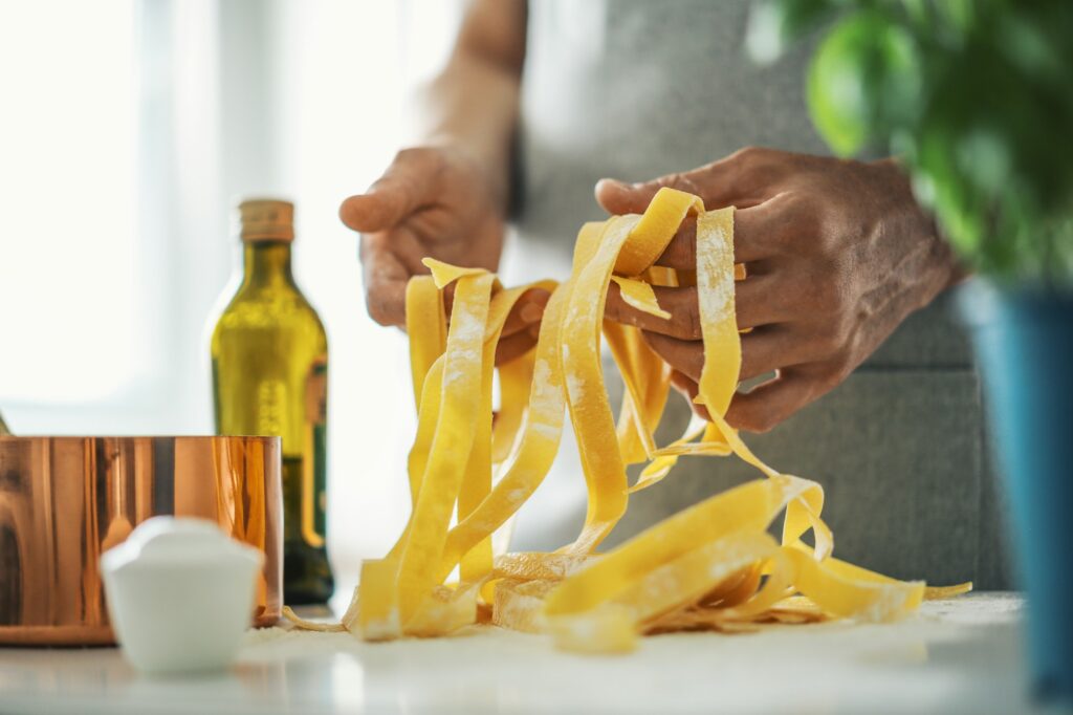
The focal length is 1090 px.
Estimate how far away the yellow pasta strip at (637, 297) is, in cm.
58.8
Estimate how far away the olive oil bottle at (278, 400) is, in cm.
84.4
